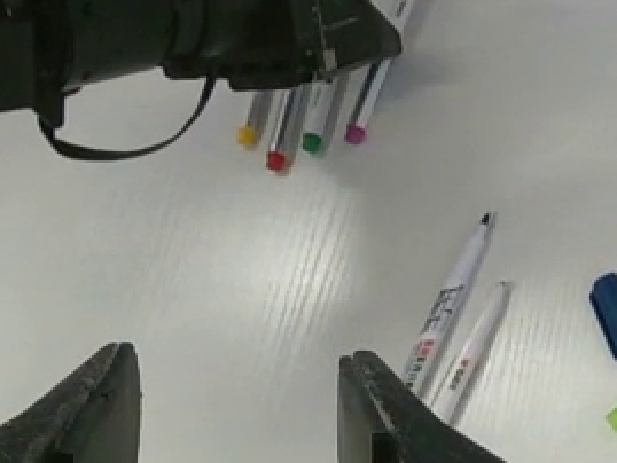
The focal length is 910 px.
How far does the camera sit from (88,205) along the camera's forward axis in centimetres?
56.4

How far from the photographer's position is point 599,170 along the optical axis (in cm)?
41.7

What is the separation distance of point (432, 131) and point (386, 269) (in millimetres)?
77

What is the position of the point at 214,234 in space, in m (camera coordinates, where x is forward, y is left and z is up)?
(0.507, 0.053, -0.002)

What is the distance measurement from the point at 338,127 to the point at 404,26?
6.8 cm

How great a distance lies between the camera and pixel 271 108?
525 millimetres

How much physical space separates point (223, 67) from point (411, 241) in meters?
0.12

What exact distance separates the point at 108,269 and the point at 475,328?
0.23m

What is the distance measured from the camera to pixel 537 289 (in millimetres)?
407

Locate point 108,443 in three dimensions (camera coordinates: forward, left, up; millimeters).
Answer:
(119, 27, -28)

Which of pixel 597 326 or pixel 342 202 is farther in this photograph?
pixel 342 202

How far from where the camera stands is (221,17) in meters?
0.38

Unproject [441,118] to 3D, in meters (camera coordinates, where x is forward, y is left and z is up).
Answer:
(0.469, -0.068, 0.058)

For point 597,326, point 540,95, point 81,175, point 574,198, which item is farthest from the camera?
point 81,175

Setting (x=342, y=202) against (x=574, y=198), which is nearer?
(x=574, y=198)

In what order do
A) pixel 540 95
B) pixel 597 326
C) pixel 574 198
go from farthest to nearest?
1. pixel 540 95
2. pixel 574 198
3. pixel 597 326

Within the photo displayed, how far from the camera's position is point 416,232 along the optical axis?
1.469 ft

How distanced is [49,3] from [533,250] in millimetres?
235

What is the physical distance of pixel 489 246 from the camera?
1.399ft

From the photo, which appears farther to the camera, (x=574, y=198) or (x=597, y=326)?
(x=574, y=198)

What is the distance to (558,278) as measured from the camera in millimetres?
405

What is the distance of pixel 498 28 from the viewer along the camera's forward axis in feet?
1.56

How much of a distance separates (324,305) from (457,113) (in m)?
0.12
